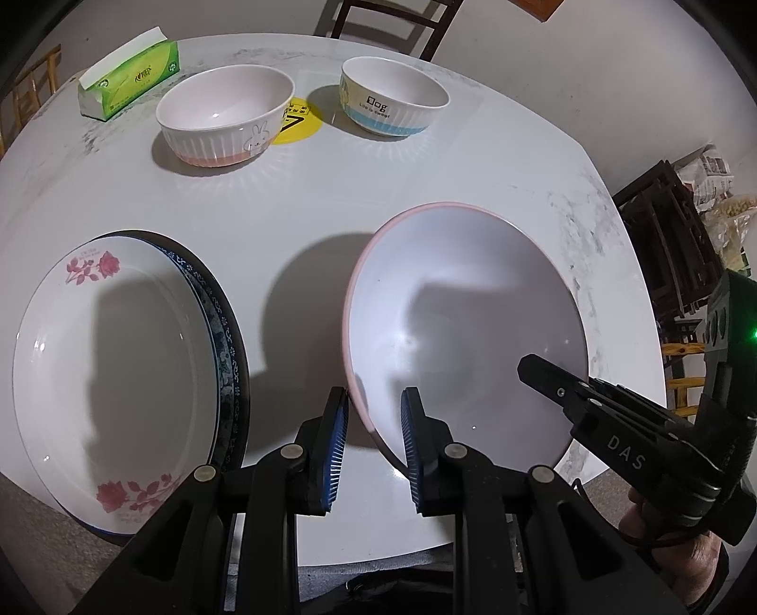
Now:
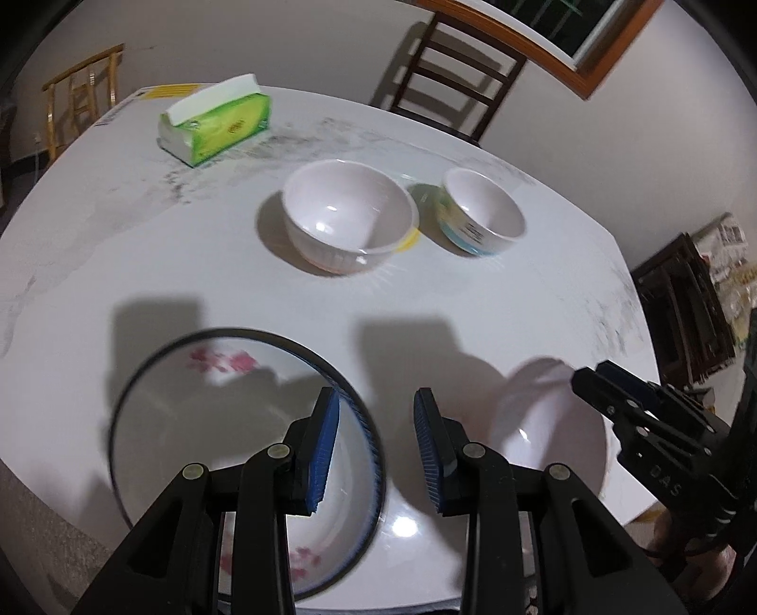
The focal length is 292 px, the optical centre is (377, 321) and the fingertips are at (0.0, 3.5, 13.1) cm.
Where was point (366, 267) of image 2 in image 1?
[252, 155]
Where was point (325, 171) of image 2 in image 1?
[205, 78]
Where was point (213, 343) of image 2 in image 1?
[83, 250]
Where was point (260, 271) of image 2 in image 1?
[150, 186]
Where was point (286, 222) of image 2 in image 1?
[163, 129]
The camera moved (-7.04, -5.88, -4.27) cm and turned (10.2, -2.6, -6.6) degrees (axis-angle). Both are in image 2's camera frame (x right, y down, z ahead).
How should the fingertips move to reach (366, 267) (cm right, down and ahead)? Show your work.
Match in image 1: (252, 155)
Lens distortion: too large to triangulate
Estimated depth ≈ 23.6 cm
Right of the camera ≈ -0.8 cm
Down from the camera ≈ -4.5 cm
From the fingertips = (right, down, depth) − fingertips = (-0.8, -4.5, 23.6) − (0.0, 3.5, 13.1) = (-0.8, -8.0, 10.5) cm
Is that point where the fingertips would close? no
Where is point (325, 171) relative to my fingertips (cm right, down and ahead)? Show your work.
Match in image 1: (205, 78)
Lens distortion: too large to triangulate
Estimated depth ≈ 24.4 cm
Right of the camera ≈ -4.9 cm
Down from the camera ≈ -14.1 cm
From the fingertips = (right, down, depth) − fingertips = (-4.9, -14.1, 24.4) − (0.0, 3.5, 13.1) = (-4.9, -17.6, 11.3) cm
Is that point where the fingertips would close? no
